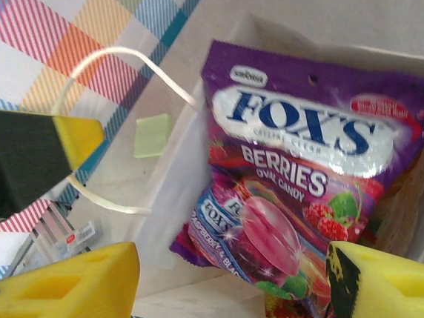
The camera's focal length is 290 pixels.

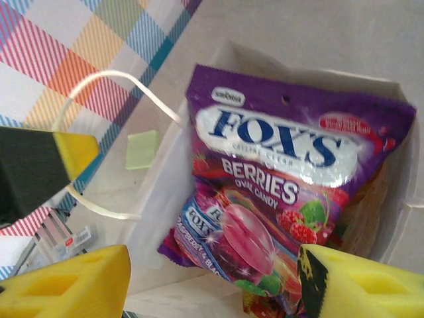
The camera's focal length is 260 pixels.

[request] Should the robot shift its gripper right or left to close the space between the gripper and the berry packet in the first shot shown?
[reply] right
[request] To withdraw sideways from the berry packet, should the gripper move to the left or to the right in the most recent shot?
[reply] left
